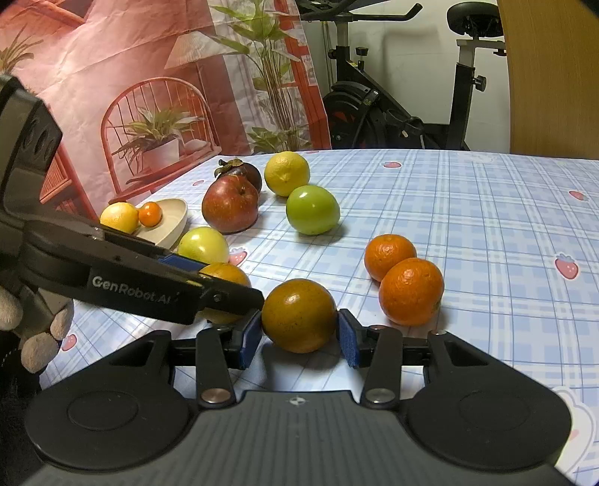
The range from the camera to pixel (88, 429) is 3 cm.
Of the pair pixel (385, 338) and pixel (456, 254), the one farther out is pixel (456, 254).
Between pixel (369, 108) and pixel (134, 303), the one more in the foreground is pixel (134, 303).
The distance from the camera to pixel (249, 121) is 103 cm.
Measured from the camera, pixel (274, 22) is 89 cm away.
